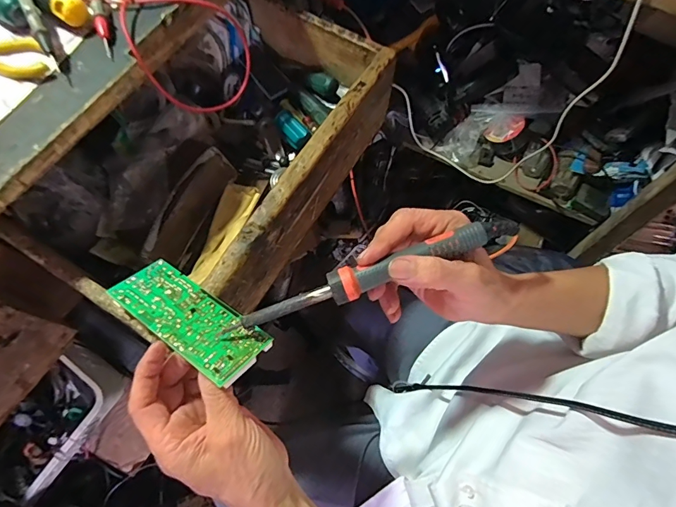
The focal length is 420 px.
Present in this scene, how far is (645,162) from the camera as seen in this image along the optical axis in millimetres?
646

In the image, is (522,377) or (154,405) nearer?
(154,405)

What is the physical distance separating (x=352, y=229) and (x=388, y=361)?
46.0cm

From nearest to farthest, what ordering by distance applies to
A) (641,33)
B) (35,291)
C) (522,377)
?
(522,377), (35,291), (641,33)

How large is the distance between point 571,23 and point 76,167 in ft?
2.720

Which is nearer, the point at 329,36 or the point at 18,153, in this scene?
the point at 18,153

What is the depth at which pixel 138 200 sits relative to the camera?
462mm

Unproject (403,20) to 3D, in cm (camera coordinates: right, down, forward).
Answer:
(12.5, -44.4, 79.1)

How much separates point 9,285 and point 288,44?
0.425 meters

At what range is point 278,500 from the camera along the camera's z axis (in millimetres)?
309

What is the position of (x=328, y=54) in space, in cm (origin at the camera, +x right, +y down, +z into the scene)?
(-1.2, -24.6, 51.4)

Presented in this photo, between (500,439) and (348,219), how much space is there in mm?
690

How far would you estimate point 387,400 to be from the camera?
533mm

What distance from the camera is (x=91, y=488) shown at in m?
0.907

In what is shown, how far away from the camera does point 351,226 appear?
1009 millimetres

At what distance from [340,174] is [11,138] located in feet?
1.048

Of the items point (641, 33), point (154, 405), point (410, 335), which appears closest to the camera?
point (154, 405)

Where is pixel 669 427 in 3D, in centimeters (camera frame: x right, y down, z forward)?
(18.5, 9.7, 23.1)

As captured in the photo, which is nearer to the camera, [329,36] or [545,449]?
[545,449]

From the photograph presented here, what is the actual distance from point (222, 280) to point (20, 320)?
0.655 ft

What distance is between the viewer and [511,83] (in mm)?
765

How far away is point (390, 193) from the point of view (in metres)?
1.039

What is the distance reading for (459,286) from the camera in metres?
0.296
